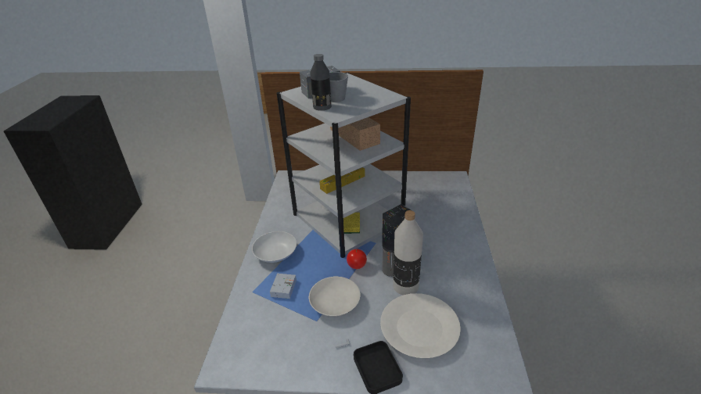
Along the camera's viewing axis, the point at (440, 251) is 1.59 meters out.
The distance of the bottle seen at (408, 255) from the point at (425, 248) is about 0.31 meters.
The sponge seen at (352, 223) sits 1.67 meters from the camera.
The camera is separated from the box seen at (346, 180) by 1.62 meters.
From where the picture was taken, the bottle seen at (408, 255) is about 1.32 meters away.
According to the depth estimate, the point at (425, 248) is 1.61 meters from the camera.
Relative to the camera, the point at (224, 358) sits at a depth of 1.25 meters.
